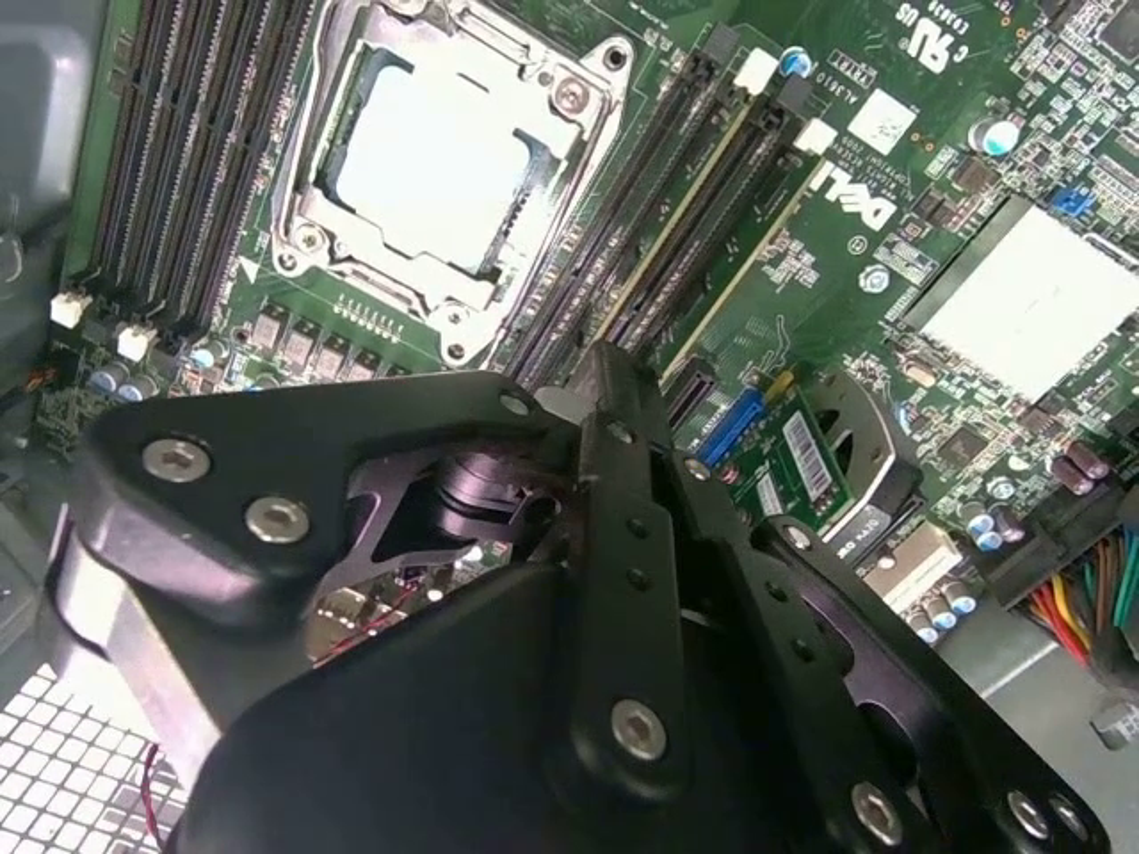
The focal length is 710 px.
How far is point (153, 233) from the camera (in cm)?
20.5
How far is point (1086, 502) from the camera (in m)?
0.216
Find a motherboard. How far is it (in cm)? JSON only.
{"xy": [851, 217], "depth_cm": 19.1}
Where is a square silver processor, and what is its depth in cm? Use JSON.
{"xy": [449, 141], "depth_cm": 18.2}
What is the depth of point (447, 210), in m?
0.191
